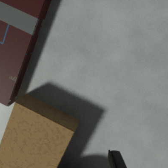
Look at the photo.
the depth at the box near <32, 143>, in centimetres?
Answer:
23.0 centimetres.
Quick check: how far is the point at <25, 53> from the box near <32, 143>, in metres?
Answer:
0.093 metres.
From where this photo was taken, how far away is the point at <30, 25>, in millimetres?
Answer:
211 millimetres.
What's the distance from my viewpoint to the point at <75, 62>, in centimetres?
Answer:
23.0 centimetres.
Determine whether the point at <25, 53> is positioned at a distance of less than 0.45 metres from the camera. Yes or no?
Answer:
Yes.
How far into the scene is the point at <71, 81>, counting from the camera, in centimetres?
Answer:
23.5 centimetres.
